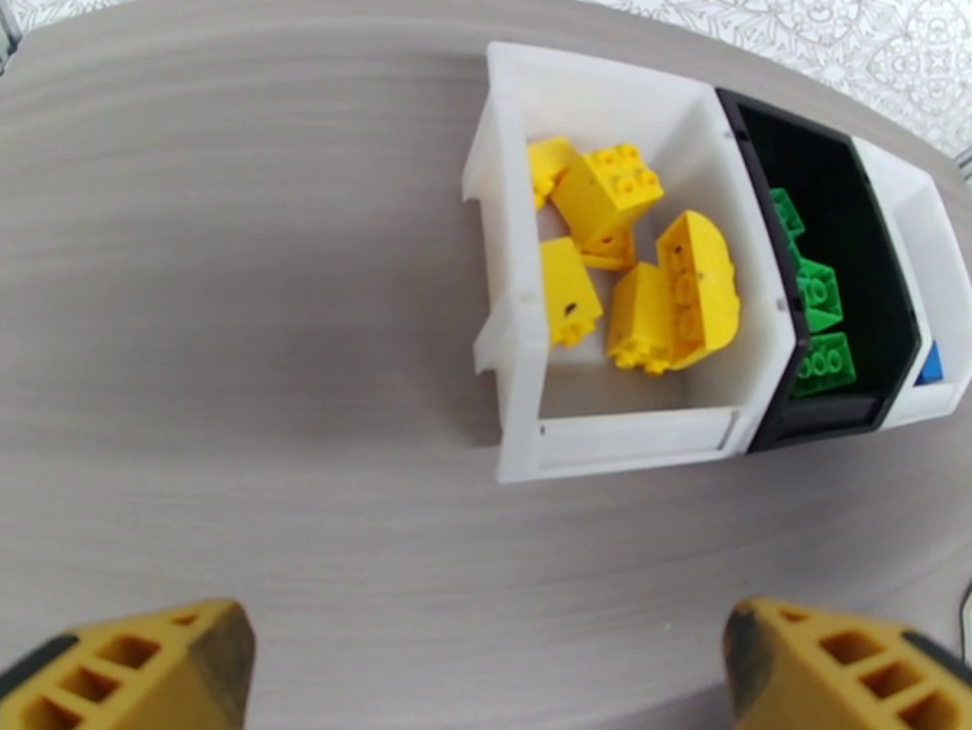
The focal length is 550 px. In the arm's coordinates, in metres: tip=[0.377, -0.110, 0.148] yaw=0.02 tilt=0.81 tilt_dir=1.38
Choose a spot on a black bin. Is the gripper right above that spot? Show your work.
Black bin: at (888, 311)
Where the gripper would land: (408, 587)
Error right in the picture ≈ 0.257 m
Error up in the picture ≈ 0.129 m
Picture right, in the arm's axes = (cos(yaw), sin(yaw)) = (cos(0.02), sin(0.02)) = (1.000, 0.020)
Picture up, in the arm's axes = (-sin(yaw), cos(yaw)) = (-0.020, 1.000)
Move = error right × picture right + error up × picture up = 0.257 × (1.000, 0.020) + 0.129 × (-0.020, 1.000) = (0.254, 0.134) m
New position = tip + move = (0.377, -0.110) + (0.254, 0.134) = (0.631, 0.024) m
Distance to move = √(0.254² + 0.134²) = 0.287 m
Lined up (within 0.02 m)? 0.287 ≥ 0.02, so no
